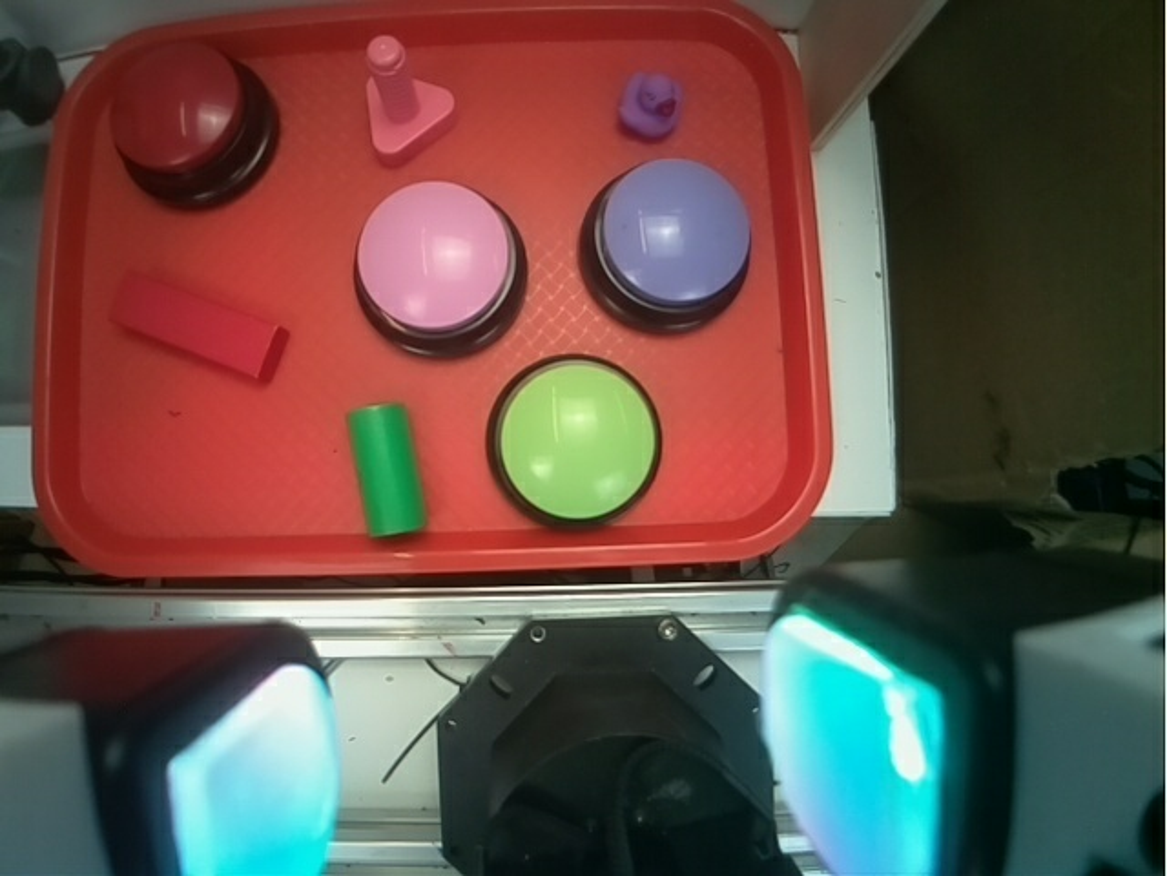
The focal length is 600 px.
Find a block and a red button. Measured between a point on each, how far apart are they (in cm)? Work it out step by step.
Block: at (199, 327), depth ≈ 29.3 cm
Red button: at (188, 114), depth ≈ 28.0 cm
Difference across the image ≈ 10.5 cm
Depth difference = 29.3 − 28.0 = 1.3 cm
Total distance = √(difference across the image² + depth difference²) = √(10.5² + 1.3²) = 10.6 cm
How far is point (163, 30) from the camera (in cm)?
30.4
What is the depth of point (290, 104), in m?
0.314
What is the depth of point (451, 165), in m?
0.314
